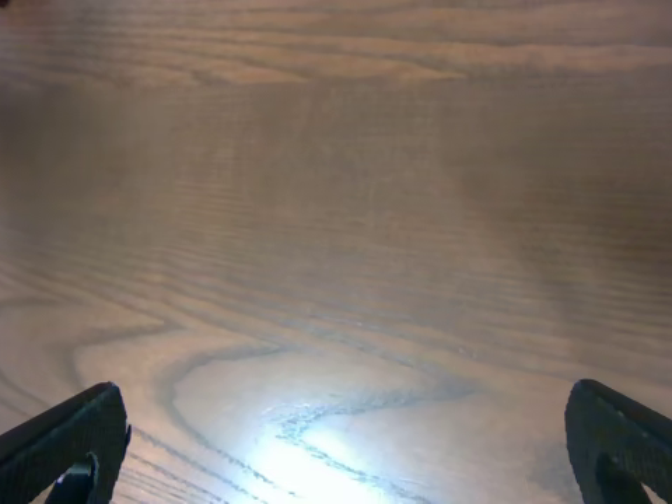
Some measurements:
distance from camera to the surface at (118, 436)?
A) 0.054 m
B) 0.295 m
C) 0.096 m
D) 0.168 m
C
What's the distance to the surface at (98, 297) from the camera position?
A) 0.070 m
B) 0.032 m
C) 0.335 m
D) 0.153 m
C
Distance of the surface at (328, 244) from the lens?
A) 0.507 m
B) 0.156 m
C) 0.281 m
C
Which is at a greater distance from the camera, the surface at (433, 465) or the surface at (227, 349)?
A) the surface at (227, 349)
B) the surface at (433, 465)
A
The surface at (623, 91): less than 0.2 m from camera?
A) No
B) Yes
A
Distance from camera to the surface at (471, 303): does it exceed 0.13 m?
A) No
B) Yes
B
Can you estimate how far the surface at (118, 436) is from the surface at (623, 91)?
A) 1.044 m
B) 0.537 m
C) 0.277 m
C
